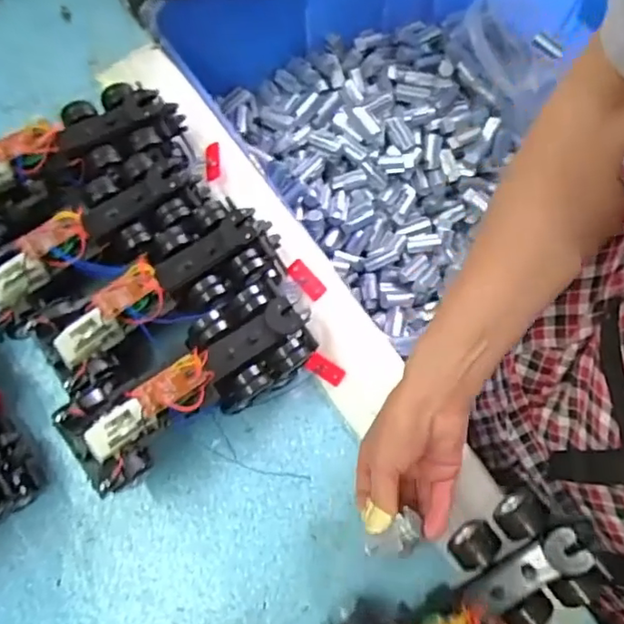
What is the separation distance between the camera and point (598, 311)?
417 mm

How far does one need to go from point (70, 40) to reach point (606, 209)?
20.61 inches

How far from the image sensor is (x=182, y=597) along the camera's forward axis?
453mm

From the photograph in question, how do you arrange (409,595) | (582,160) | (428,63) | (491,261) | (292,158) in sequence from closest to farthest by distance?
(582,160)
(491,261)
(409,595)
(292,158)
(428,63)

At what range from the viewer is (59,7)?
0.599 m

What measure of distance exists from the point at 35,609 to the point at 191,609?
0.122 metres

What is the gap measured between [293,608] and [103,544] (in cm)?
15.7

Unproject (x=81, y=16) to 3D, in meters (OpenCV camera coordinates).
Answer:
(-0.232, -0.297, 0.587)

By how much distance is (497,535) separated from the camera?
387 millimetres

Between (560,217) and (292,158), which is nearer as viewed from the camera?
(560,217)

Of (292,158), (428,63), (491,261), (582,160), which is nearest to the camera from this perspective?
(582,160)

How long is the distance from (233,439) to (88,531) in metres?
0.134

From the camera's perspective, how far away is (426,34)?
0.916 meters

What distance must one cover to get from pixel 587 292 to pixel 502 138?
0.490m

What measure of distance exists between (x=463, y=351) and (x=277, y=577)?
23.1 cm

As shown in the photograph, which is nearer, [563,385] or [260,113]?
[563,385]

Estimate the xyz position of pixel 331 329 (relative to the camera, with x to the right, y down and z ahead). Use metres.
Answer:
(0.017, 0.015, 0.505)

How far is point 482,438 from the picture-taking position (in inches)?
24.57

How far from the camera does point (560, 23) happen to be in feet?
2.775

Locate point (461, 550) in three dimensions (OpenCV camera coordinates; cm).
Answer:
(9.9, 15.8, 38.7)

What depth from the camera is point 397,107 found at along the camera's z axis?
33.97 inches

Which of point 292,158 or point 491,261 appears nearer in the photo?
point 491,261

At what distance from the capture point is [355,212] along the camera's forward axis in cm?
82.7
